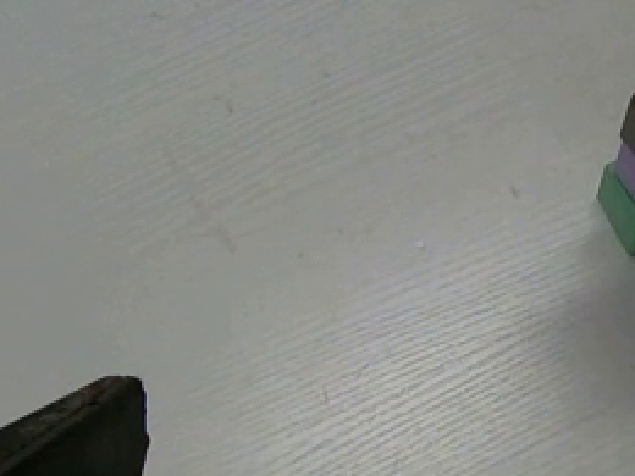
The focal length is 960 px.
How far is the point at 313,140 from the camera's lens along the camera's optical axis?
41.0 cm

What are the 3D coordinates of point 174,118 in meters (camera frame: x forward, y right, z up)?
(0.425, -0.060, 0.051)

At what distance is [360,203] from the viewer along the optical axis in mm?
397

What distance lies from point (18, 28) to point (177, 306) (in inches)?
6.09

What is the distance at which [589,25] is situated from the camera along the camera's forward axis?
40.7cm

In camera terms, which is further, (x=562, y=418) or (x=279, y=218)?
(x=279, y=218)

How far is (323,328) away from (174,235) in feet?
0.246

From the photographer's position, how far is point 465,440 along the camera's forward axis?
357mm

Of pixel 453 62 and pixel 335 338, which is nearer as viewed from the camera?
pixel 335 338

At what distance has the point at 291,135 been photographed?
413 millimetres

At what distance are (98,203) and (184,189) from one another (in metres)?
0.036

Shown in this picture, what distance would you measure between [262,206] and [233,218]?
0.013 meters

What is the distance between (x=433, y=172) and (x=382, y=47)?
6.3 cm

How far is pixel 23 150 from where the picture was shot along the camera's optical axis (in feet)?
1.416

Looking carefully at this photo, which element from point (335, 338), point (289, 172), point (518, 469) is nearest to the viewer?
point (518, 469)

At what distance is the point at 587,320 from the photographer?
36.4 cm

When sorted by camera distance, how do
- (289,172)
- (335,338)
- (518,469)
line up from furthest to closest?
(289,172), (335,338), (518,469)

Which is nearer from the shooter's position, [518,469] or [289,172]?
[518,469]

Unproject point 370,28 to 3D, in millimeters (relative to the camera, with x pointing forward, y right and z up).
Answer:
(424, 24, 91)

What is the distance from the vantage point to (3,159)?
0.432m

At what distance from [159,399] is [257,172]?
0.101 meters

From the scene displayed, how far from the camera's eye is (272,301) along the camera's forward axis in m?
0.389

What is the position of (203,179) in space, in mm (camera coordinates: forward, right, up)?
(413, -46, 24)
